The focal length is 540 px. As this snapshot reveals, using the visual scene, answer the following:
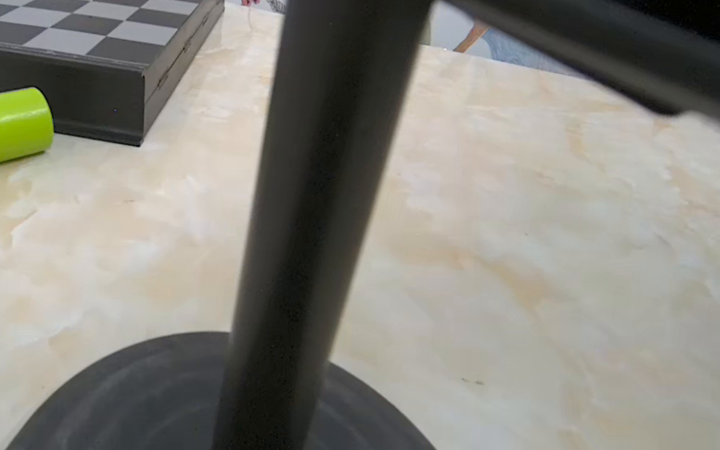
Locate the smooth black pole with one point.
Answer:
[318, 234]

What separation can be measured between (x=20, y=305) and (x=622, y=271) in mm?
242

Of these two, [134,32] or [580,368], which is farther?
[134,32]

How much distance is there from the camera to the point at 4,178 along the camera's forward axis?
0.210m

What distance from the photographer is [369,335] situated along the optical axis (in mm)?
195

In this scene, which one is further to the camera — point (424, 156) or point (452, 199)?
point (424, 156)

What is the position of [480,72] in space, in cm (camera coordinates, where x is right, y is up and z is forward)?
(9.0, 11.7, 48.6)

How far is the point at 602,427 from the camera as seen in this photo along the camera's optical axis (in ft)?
0.627

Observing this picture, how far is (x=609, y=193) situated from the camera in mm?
336

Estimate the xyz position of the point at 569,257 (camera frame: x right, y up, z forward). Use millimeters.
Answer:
(83, -12, 271)

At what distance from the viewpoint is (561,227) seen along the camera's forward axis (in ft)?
0.958

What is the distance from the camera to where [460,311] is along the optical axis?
21.9 centimetres

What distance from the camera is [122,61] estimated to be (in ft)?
0.821

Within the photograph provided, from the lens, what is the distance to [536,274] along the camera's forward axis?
25.3 centimetres

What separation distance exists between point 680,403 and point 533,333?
4.2 cm

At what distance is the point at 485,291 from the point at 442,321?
0.097ft

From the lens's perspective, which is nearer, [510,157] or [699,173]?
[510,157]

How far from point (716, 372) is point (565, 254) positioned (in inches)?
2.48
